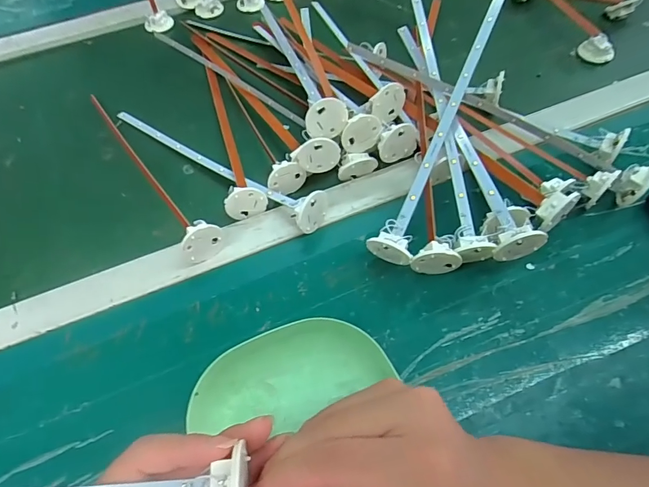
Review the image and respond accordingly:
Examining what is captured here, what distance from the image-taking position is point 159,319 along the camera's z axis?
1.086 feet

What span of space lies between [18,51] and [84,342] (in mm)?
477

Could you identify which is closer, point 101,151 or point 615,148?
point 615,148

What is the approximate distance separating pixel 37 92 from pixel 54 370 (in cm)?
38.5

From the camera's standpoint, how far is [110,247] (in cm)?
38.0

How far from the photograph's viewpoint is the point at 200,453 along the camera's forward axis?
17.3cm

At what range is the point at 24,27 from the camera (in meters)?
0.590

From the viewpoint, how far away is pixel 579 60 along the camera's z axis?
528 millimetres

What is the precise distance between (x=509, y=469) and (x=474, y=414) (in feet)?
0.292

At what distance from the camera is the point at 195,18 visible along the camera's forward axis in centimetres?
60.8

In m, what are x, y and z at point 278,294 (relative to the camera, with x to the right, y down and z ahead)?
(-0.039, 0.044, 0.341)

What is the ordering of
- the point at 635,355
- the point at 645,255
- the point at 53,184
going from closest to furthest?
the point at 635,355 < the point at 645,255 < the point at 53,184

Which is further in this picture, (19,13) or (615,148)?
(19,13)

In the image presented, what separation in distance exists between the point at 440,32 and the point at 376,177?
293 mm

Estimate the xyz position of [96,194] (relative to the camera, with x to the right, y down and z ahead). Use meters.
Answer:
(-0.235, -0.049, 0.416)

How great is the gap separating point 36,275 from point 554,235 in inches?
18.40

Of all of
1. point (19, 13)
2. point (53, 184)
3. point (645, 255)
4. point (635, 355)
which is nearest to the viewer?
point (635, 355)

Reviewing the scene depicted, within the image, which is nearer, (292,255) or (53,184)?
(292,255)

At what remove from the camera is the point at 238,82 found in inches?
18.88

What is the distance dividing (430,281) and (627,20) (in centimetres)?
50.3

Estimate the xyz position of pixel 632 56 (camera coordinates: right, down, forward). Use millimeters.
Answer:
(374, -226, 526)

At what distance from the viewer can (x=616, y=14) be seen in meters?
0.567

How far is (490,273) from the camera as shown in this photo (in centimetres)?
34.6
